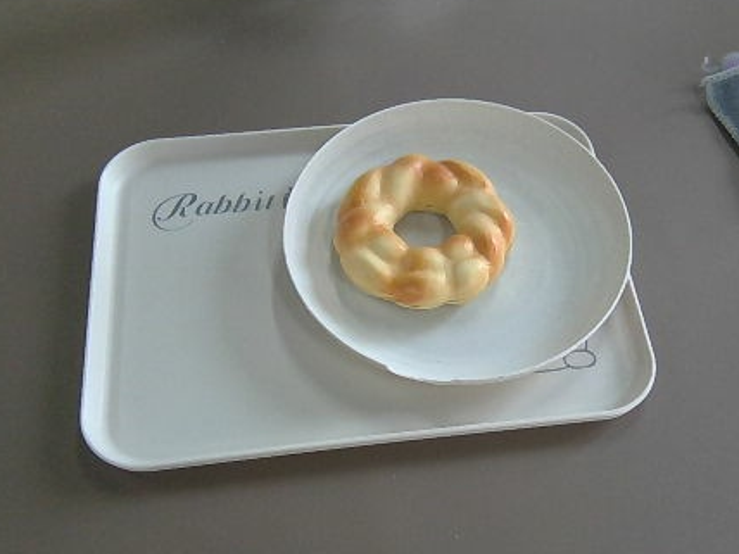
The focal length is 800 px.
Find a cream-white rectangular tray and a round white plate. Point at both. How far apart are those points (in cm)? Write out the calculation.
Cream-white rectangular tray: pixel (211, 366), depth ≈ 44.5 cm
Round white plate: pixel (560, 287), depth ≈ 47.3 cm
Difference in the image plane ≈ 20.2 cm
Depth difference = 47.3 − 44.5 = 2.8 cm
Total distance = √(difference in the image plane² + depth difference²) = √(20.2² + 2.8²) = 20.4 cm
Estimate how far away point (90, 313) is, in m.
0.446
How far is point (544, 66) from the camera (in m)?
0.565
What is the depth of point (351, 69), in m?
0.556
